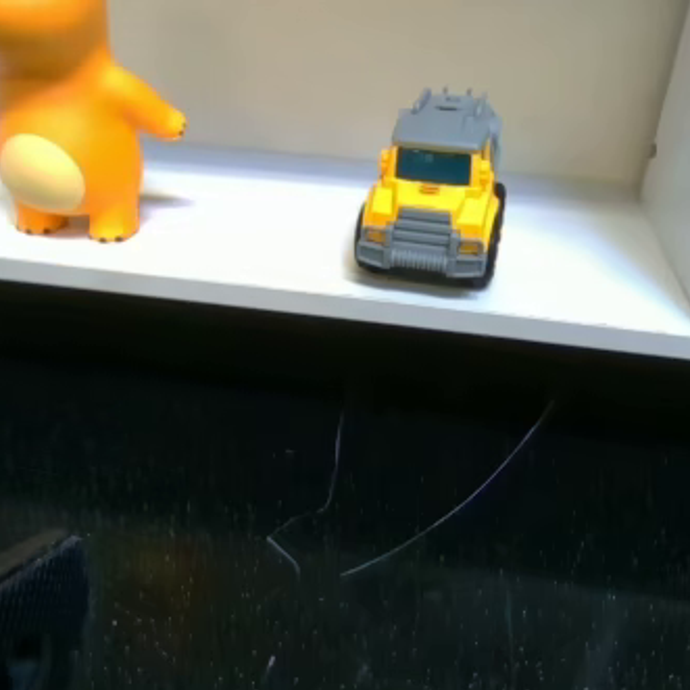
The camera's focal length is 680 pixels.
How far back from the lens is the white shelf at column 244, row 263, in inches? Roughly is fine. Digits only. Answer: 13
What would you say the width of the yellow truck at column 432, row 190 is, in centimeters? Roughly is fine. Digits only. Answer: 6
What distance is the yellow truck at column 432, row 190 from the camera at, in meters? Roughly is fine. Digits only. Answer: 0.28
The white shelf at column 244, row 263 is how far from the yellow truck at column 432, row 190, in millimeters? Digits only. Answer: 98
